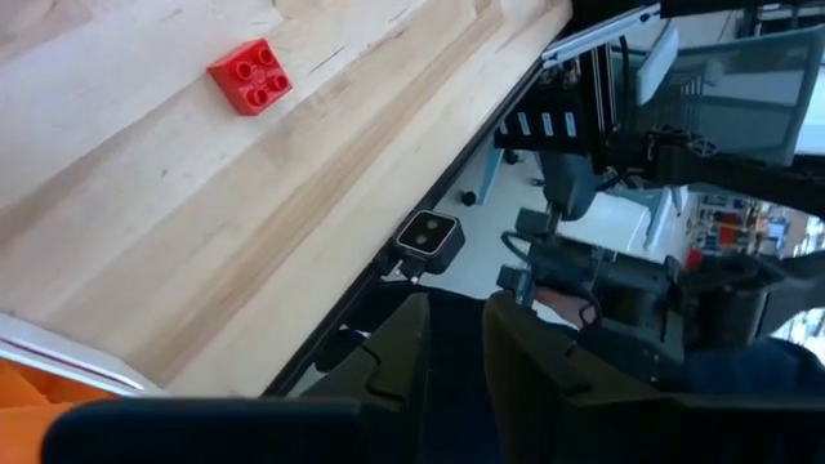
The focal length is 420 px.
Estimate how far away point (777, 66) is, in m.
1.37
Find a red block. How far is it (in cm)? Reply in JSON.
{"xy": [248, 72], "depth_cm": 23.3}
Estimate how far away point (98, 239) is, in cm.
20.9
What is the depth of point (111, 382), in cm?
16.1
